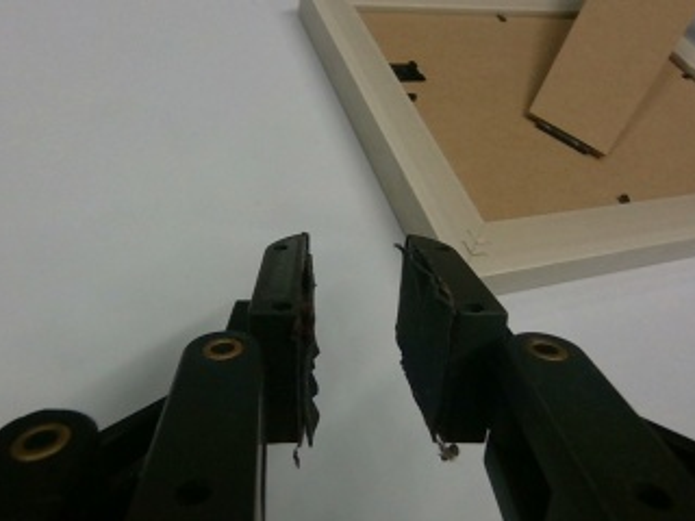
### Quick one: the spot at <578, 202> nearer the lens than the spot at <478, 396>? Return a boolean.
false

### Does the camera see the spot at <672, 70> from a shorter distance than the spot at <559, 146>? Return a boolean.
false

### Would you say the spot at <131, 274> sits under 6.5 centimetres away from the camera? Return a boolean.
false

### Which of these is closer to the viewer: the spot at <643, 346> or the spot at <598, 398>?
the spot at <598, 398>

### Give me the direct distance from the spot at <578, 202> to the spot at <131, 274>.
approx. 19.9 centimetres

